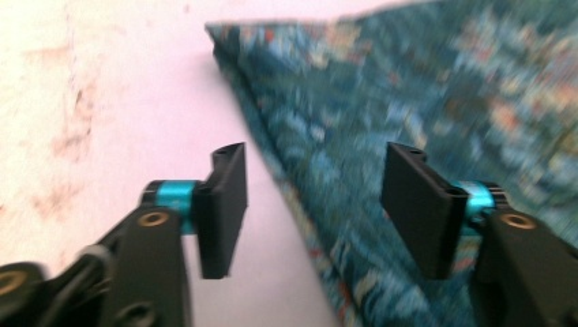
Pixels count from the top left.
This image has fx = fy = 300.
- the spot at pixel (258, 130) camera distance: 16.5cm
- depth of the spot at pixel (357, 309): 10.6cm
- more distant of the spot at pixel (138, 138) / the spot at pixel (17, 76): the spot at pixel (17, 76)
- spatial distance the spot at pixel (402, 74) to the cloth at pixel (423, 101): 2.9cm
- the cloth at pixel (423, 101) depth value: 18.4cm
